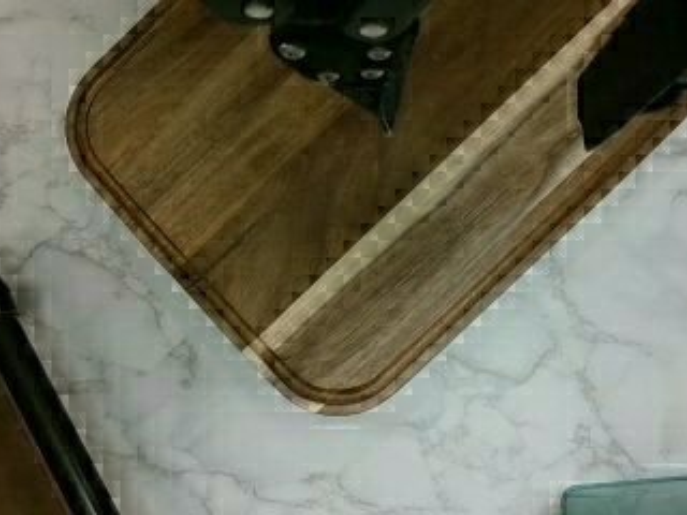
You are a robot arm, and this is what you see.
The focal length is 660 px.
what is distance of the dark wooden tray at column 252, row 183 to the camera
17.8 inches

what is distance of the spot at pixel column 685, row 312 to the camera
16.8 inches

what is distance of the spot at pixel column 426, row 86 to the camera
17.4 inches

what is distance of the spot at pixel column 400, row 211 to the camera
17.3 inches

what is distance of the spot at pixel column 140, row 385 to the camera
18.3 inches

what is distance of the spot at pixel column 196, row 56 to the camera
18.3 inches

